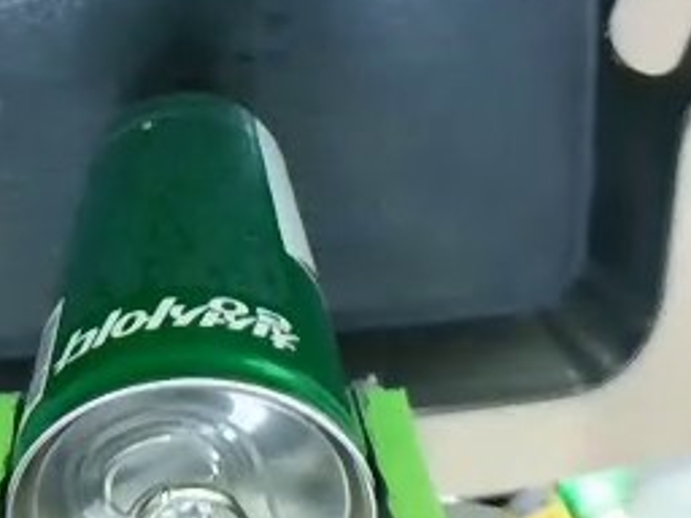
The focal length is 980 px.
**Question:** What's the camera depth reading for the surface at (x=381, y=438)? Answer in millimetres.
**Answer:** about 128 mm

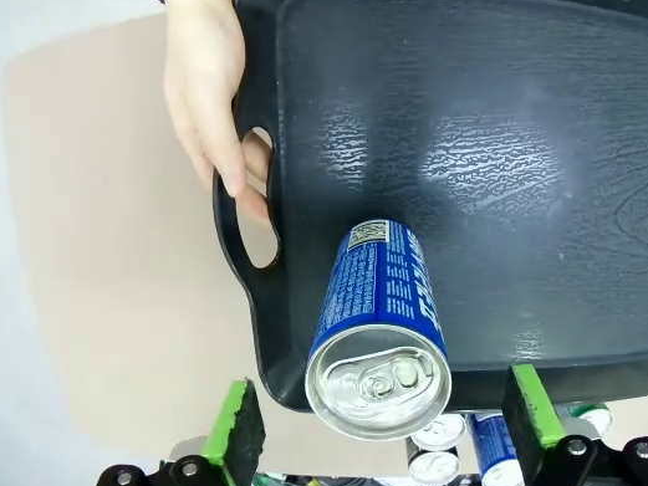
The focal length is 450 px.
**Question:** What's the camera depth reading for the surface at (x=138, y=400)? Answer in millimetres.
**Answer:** about 570 mm

